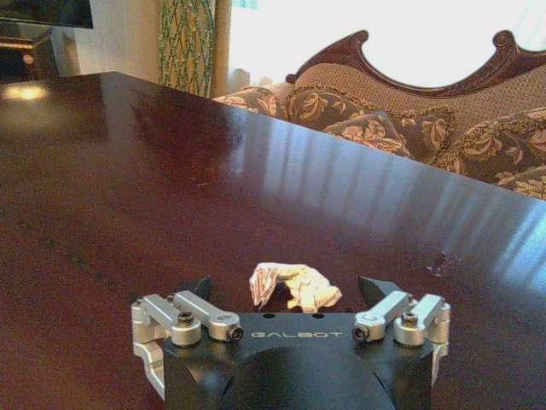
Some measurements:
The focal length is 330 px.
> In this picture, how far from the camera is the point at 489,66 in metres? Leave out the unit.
1.35
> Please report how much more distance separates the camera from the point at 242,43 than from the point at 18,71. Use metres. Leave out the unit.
0.72
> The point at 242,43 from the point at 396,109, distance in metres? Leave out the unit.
1.53
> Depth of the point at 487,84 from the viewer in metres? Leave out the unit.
1.36
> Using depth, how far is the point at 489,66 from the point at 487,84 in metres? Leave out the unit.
0.07
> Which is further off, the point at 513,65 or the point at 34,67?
point at 34,67
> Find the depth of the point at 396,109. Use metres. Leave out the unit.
1.42
